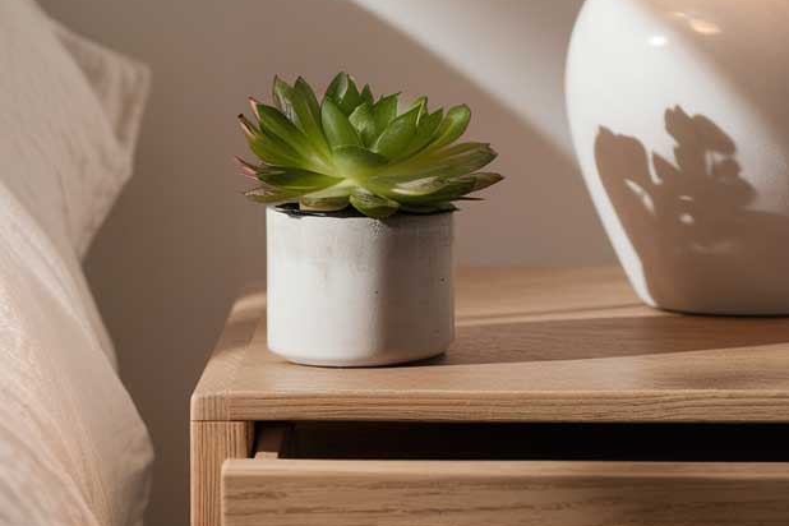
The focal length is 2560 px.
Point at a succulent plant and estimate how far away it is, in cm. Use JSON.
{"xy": [361, 150], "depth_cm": 116.8}
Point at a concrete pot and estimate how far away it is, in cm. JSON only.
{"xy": [359, 287], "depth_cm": 116.7}
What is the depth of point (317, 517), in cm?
109.9
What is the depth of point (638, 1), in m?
1.291
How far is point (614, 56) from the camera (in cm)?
128.9
